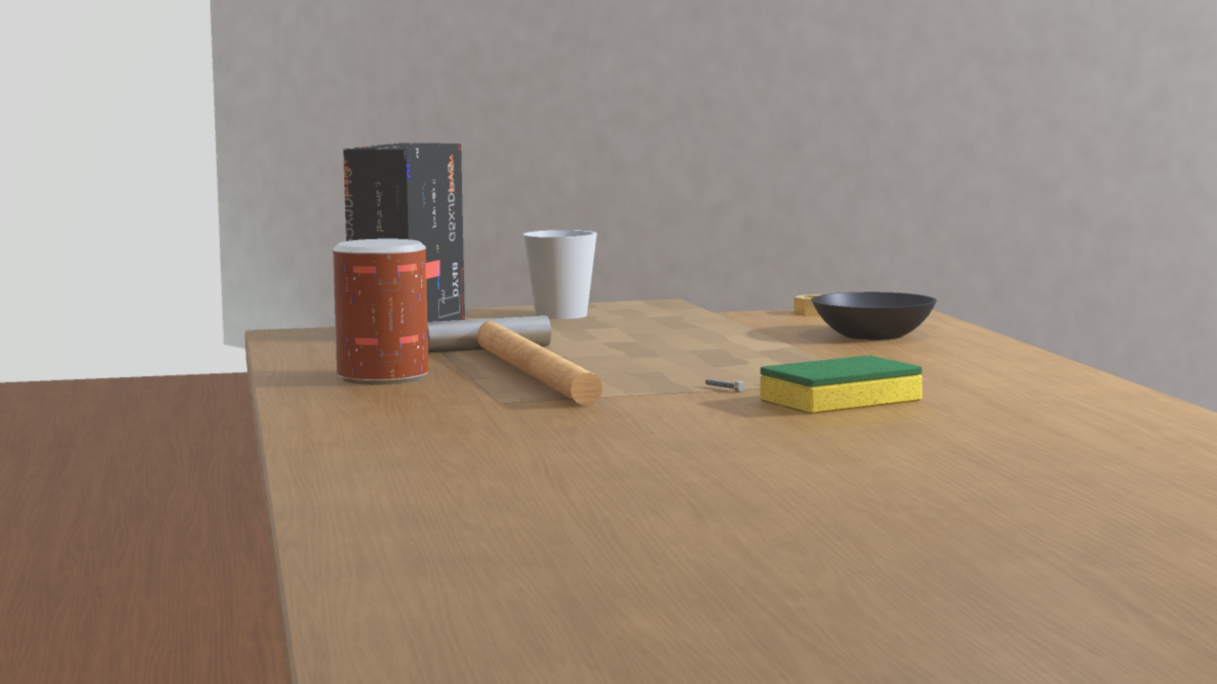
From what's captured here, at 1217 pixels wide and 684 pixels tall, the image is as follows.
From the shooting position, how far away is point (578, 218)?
17.598ft

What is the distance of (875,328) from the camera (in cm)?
177.3

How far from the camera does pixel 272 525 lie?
1.130 m

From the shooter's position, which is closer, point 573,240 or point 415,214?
point 415,214

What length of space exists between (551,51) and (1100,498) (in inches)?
169.70

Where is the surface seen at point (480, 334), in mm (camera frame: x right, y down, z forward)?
(-111, -6, 1736)

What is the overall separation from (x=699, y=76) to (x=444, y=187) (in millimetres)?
3195

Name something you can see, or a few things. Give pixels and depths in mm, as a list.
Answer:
- hammer (518, 351): 1620 mm
- cup (560, 272): 1934 mm

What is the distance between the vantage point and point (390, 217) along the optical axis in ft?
5.898

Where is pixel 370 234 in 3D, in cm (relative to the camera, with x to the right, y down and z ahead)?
(-21.6, -9.8, 180.9)

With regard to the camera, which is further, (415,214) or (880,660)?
(415,214)

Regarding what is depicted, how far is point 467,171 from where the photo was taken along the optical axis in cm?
568.4

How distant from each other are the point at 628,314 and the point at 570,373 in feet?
1.608

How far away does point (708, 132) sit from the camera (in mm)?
4977

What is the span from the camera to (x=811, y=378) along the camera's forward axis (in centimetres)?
143.7

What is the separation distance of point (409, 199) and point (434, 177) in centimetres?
5.0

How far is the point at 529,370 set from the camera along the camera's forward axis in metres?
1.588
